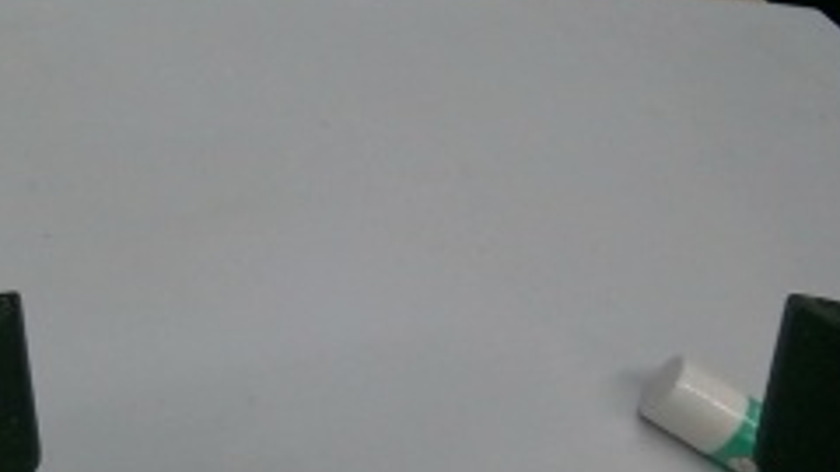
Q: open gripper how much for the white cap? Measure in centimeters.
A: 2.3cm
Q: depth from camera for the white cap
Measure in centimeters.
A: 25.7cm
